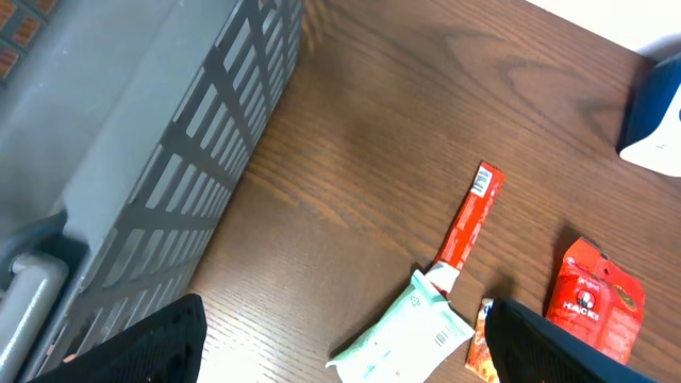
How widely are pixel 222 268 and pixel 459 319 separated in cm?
24.7

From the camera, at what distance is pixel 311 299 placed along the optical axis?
1.160 feet

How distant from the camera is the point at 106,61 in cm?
34.8

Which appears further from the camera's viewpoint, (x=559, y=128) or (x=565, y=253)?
(x=559, y=128)

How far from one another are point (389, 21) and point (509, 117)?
18.0 centimetres

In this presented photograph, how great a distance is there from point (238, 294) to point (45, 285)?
0.28 m

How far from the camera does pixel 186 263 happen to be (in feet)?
0.86

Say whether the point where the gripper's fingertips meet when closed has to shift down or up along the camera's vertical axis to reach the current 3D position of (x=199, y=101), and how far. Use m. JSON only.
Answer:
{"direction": "up", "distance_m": 0.073}

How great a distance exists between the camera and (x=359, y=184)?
375 millimetres

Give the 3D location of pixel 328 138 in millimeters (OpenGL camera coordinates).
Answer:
(-16, 58, -380)

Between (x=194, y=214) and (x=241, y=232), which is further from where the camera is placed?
(x=241, y=232)

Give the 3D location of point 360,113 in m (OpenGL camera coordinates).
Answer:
(0.019, 0.088, -0.388)

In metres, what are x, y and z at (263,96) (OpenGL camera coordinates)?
(-0.060, 0.072, -0.259)

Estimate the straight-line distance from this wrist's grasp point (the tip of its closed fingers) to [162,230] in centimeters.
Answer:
12.2

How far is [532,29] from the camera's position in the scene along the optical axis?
1.390ft

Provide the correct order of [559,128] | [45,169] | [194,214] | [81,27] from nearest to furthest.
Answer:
1. [194,214]
2. [45,169]
3. [81,27]
4. [559,128]

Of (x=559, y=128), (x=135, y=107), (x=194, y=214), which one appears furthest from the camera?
(x=559, y=128)

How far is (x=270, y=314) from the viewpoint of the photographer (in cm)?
34.8

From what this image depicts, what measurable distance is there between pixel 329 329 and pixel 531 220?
0.25 m

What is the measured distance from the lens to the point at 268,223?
361 mm

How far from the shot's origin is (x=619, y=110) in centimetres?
41.7

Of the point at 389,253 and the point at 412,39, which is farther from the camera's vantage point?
the point at 412,39

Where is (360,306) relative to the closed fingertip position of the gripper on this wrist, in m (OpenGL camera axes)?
(0.019, -0.085, -0.261)

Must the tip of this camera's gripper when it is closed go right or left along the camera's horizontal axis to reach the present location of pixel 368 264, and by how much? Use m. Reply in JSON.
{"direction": "right", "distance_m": 0.028}

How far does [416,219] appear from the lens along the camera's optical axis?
1.230 ft

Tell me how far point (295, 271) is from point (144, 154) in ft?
0.92

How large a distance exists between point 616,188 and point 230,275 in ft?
1.47
